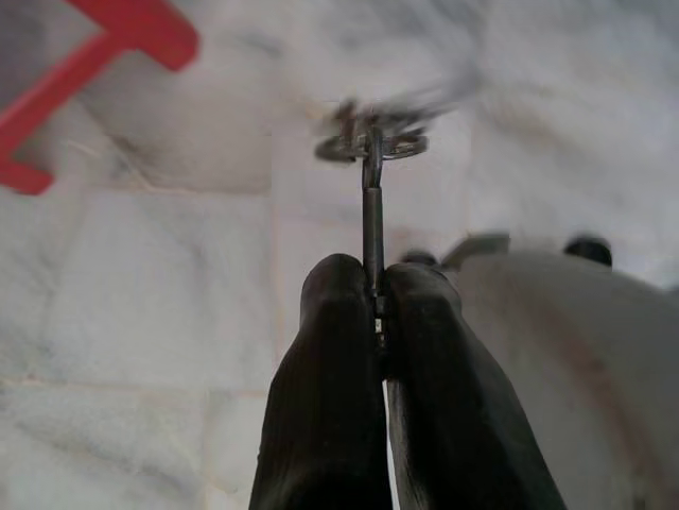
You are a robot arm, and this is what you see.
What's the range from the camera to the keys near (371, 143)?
4.6 inches
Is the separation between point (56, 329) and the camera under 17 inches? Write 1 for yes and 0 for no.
0
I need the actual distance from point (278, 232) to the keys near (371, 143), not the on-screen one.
19.7 inches
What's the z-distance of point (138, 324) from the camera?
24.6 inches
